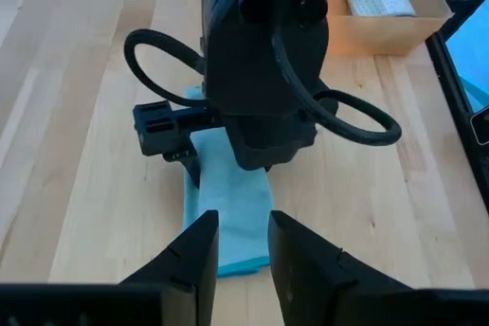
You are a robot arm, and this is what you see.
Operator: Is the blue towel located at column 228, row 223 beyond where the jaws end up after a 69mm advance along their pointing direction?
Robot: Yes
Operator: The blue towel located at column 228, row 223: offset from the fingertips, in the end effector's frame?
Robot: 1mm right, 89mm down and 163mm forward
